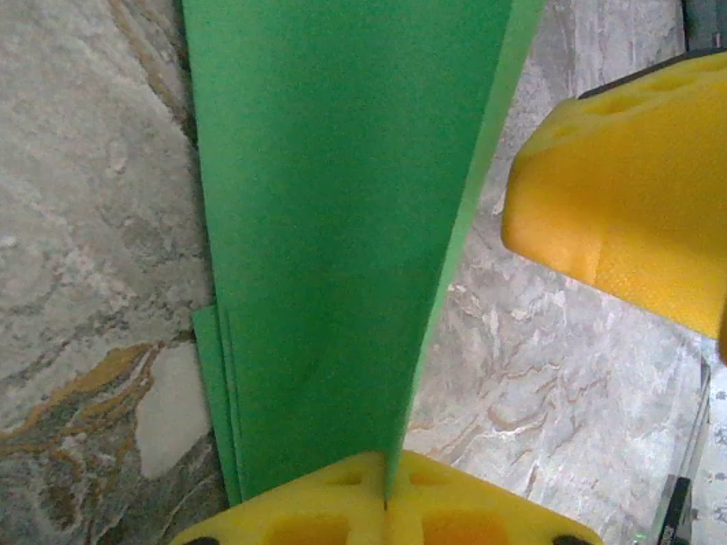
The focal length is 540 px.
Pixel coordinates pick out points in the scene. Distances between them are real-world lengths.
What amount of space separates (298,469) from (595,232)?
63 mm

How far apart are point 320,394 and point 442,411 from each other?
57 mm

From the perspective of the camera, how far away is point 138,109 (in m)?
0.074

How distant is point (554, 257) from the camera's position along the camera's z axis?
3.36 inches

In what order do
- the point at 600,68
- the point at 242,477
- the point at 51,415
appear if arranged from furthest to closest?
the point at 600,68 > the point at 242,477 > the point at 51,415

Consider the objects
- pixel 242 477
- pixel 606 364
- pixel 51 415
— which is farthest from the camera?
pixel 606 364

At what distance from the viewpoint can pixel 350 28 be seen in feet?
0.275

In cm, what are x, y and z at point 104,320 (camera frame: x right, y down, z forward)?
(-3.4, 0.6, 7.1)

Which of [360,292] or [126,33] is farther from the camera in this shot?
[360,292]

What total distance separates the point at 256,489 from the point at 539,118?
0.156 m

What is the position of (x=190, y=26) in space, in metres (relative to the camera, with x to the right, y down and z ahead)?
(-0.025, -0.035, 0.077)

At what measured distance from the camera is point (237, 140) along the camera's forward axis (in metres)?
0.082

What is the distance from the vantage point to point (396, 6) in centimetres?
8.4

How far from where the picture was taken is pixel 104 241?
0.233 ft

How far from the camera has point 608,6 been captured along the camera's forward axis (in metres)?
0.251

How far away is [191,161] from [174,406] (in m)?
0.037

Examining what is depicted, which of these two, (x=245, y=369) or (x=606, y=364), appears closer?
(x=245, y=369)

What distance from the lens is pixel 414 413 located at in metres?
0.131

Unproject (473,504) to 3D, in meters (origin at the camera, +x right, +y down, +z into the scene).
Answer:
(0.014, 0.031, 0.070)

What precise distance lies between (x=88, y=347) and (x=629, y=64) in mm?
305

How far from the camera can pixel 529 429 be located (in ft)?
0.622

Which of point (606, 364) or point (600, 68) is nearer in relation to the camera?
point (600, 68)
